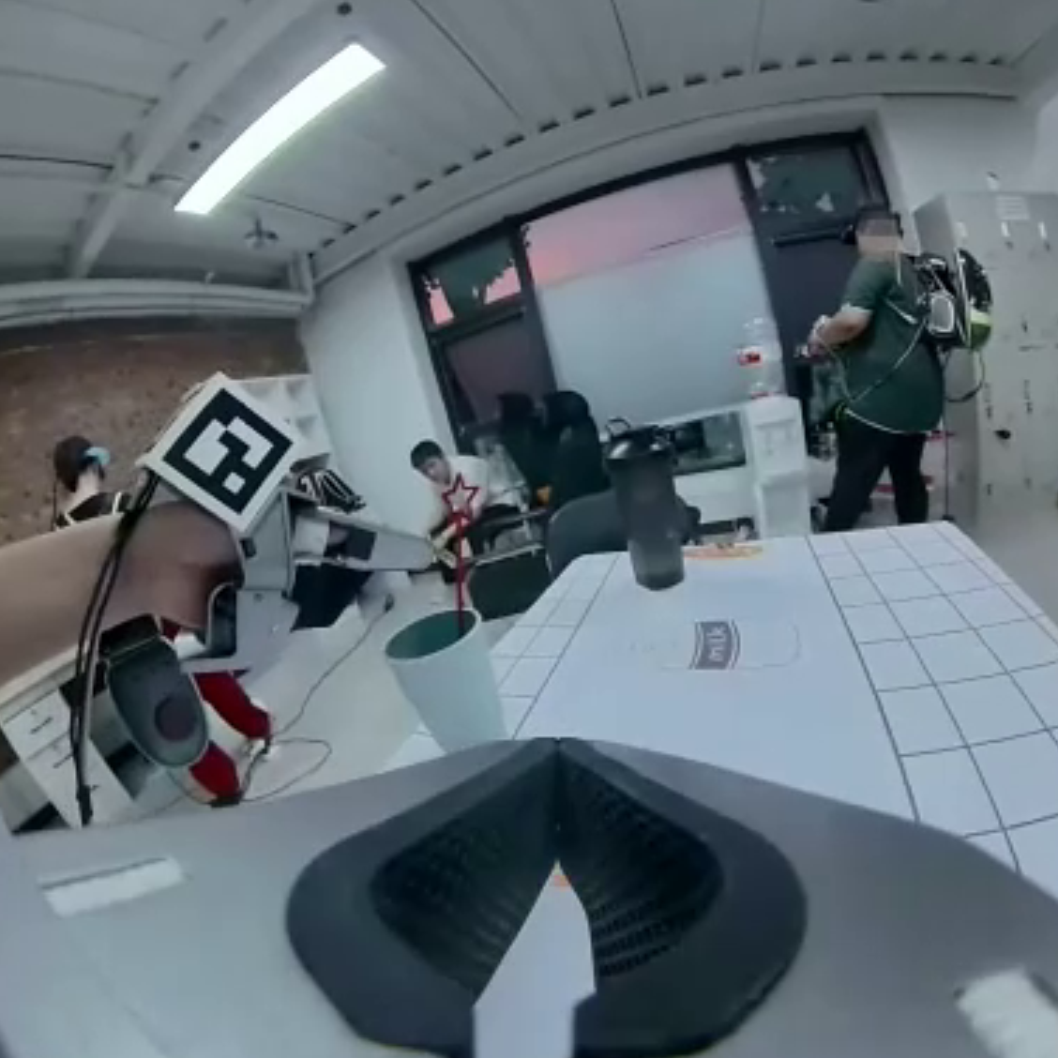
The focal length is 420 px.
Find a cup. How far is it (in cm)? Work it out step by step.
Location: (451, 676)
Opposite edges: (400, 692), (493, 670)
Size in the image = √((493 - 400)² + (692 - 670)²) = 96 px
Real size ≈ 7.3 cm
Depth = focal length × real size / size in the image = 420 × 7.3 / 96 = 31.9 cm
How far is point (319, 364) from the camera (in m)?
3.135
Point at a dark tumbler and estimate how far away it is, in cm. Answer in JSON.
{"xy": [651, 507], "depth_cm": 52.7}
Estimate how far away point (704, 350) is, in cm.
271.3
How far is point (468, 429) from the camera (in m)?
3.331
